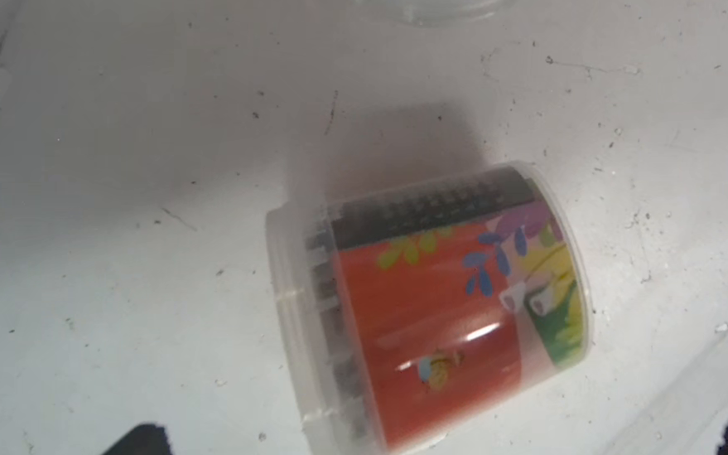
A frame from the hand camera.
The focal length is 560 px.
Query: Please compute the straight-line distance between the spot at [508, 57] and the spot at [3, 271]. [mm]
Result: around 164 mm
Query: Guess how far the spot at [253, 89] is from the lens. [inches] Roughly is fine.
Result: around 7 in
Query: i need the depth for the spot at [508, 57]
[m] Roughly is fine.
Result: around 0.16 m
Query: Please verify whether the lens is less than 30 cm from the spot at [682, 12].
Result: yes
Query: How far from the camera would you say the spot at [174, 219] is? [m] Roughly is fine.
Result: around 0.18 m
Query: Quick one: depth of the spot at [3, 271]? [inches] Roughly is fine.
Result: around 7 in
